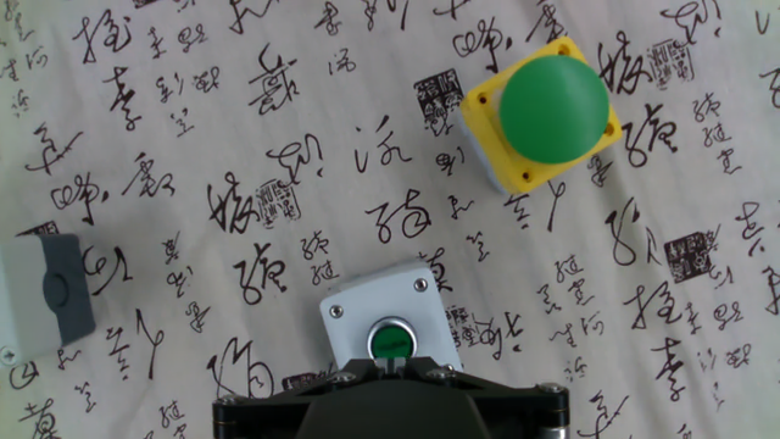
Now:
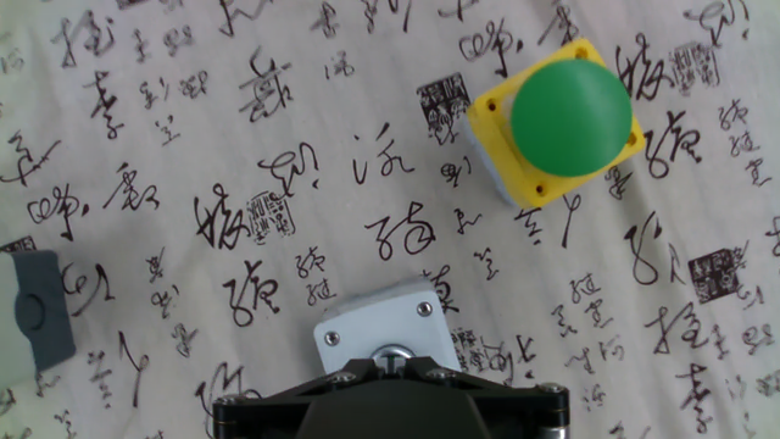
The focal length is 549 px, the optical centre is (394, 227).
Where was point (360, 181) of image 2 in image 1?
[361, 169]
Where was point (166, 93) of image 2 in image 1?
[180, 87]
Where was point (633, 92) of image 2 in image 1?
[614, 86]
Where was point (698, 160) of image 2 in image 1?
[674, 150]
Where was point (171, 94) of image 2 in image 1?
[185, 88]
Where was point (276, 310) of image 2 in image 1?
[283, 289]
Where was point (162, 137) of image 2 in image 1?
[177, 128]
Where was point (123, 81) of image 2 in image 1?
[141, 76]
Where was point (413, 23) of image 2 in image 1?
[410, 21]
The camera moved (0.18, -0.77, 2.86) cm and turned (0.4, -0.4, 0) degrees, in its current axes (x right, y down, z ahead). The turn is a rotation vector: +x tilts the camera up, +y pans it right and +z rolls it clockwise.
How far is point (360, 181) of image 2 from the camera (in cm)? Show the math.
In image 1: (361, 169)
Lens distortion: small
With the camera's turn undone = (361, 169) rotated by (-0.4, 0.4, 0) degrees = (365, 173)
Parallax in y = 173 − 181 = -8 px, too small to triangulate
Depth ≈ 36.1 cm
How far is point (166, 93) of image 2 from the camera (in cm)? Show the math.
In image 1: (180, 87)
Lens distortion: small
With the camera's turn undone = (180, 87) rotated by (-0.4, 0.4, 0) degrees = (185, 91)
Parallax in x = 185 − 166 = 19 px
Pixels from centre = 185 − 394 = -209 px
Depth = (focal length × move right − pixels from centre × move ahead) ÷ parallax = (549 × 0.18 − (-209) × 2.86) ÷ 19 = (98.82 − (-597.74)) ÷ 19 = 696.56 ÷ 19 = 36.7 cm
